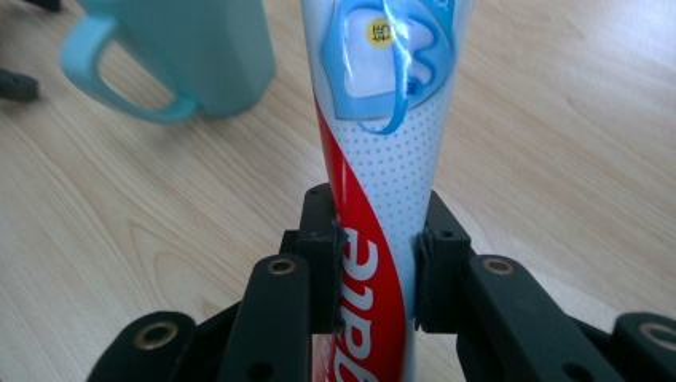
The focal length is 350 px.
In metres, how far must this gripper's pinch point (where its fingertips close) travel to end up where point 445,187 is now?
0.102

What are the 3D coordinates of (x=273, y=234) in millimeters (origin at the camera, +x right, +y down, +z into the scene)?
(-37, 25, 199)

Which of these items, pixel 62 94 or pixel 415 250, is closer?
pixel 415 250

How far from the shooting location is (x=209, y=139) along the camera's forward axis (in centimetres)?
22.8

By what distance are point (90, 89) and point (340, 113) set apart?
0.137 metres

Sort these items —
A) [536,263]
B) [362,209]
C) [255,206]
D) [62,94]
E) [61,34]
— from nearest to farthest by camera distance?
[362,209] < [536,263] < [255,206] < [62,94] < [61,34]

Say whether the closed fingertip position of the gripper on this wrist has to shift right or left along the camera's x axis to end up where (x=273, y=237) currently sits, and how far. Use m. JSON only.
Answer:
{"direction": "left", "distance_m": 0.045}

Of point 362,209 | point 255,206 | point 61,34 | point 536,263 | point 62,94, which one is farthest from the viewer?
point 61,34

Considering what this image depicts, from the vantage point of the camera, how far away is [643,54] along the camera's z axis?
21.8 centimetres

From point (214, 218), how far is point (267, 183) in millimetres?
37

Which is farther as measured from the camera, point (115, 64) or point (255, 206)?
point (115, 64)

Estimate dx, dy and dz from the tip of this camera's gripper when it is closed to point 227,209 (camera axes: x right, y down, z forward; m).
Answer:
(-0.075, 0.005, 0.096)

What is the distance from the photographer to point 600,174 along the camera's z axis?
0.193m

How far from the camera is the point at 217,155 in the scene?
0.223 metres

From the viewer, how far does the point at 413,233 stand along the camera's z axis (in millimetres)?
80

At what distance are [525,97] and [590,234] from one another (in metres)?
0.090

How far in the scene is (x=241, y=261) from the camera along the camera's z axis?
0.642ft

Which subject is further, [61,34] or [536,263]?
[61,34]

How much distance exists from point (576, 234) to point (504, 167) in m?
0.050

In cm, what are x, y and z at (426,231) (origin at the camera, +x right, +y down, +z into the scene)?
(2.1, 1.0, 8.1)

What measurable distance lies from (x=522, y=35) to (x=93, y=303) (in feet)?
1.036

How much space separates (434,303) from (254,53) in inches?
6.97

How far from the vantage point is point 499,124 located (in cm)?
21.0

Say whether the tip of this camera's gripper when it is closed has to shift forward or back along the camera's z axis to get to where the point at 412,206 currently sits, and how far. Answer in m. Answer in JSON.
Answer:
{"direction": "back", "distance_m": 0.035}

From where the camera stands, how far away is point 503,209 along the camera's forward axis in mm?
191

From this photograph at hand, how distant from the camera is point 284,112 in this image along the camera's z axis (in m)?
0.229

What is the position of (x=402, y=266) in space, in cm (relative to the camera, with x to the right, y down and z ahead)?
(1.5, 1.7, 7.9)
